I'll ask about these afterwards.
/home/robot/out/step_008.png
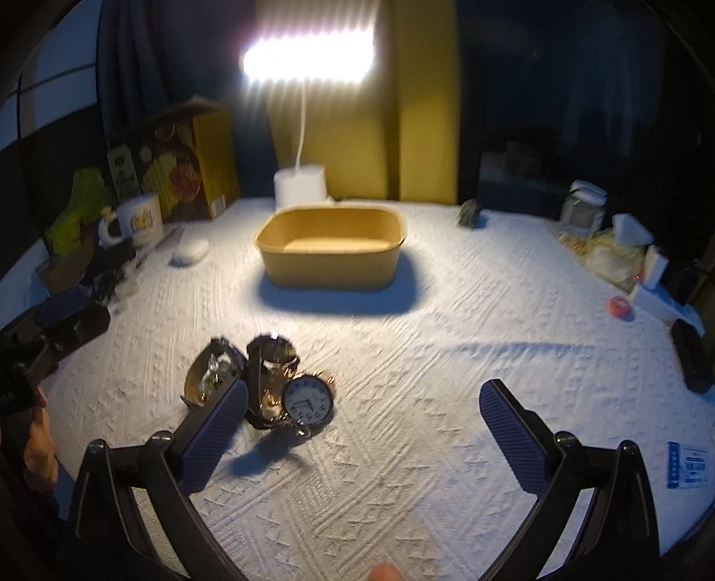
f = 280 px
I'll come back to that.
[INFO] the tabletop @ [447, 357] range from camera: 227 mm
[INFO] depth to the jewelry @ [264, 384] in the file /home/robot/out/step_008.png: 182 mm
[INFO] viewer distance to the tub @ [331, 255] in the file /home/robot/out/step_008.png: 264 mm
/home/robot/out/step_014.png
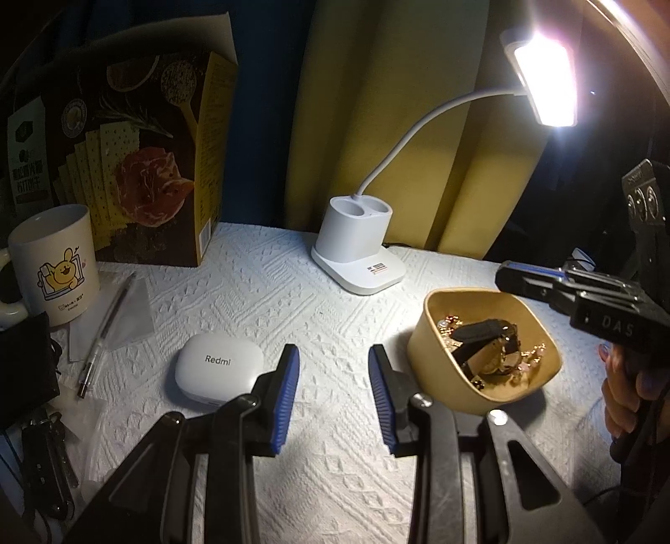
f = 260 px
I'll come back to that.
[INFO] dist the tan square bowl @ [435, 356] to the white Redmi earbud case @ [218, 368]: 151 mm
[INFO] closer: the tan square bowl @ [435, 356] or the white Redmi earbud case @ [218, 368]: the white Redmi earbud case
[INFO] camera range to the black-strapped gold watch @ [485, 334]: 157 mm
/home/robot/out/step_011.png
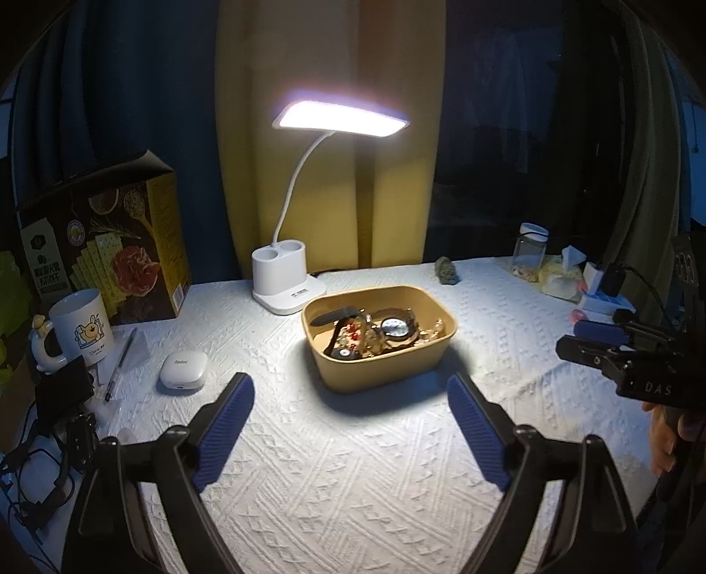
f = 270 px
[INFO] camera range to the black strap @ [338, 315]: 268 mm
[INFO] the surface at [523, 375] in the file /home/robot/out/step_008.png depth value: 205 mm
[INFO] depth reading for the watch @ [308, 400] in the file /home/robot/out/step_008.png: 182 mm
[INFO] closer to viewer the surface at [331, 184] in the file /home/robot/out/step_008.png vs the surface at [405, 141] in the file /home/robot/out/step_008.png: the surface at [405, 141] in the file /home/robot/out/step_008.png
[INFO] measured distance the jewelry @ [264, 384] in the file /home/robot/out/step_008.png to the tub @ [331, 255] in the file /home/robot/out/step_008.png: 139 mm
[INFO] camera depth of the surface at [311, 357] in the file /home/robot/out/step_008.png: 233 mm
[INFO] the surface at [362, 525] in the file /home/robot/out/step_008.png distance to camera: 128 mm
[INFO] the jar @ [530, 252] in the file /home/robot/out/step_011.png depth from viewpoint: 468 mm
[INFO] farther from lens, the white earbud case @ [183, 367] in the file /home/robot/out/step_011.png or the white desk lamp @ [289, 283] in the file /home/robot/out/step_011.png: the white desk lamp
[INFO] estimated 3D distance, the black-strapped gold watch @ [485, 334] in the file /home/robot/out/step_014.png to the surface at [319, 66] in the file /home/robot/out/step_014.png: 331 mm
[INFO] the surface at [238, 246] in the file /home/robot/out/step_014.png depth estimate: 290 mm
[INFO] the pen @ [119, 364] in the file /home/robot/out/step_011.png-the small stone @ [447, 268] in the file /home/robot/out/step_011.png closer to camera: the pen
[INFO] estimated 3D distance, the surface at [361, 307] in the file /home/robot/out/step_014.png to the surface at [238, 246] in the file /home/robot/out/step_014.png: 161 mm
